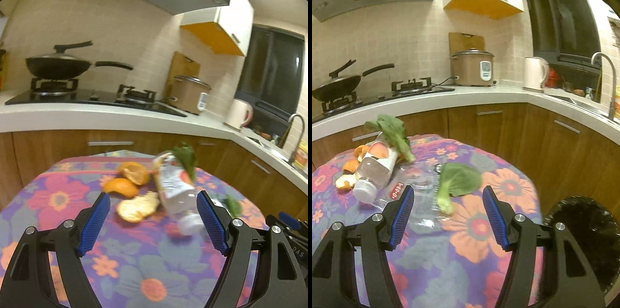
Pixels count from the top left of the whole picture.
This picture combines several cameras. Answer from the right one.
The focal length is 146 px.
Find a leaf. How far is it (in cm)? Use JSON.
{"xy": [458, 181], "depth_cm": 24.5}
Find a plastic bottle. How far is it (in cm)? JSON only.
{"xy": [377, 169], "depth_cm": 21.7}
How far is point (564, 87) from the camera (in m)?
0.839
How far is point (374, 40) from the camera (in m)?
0.682
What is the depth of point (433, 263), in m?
0.139
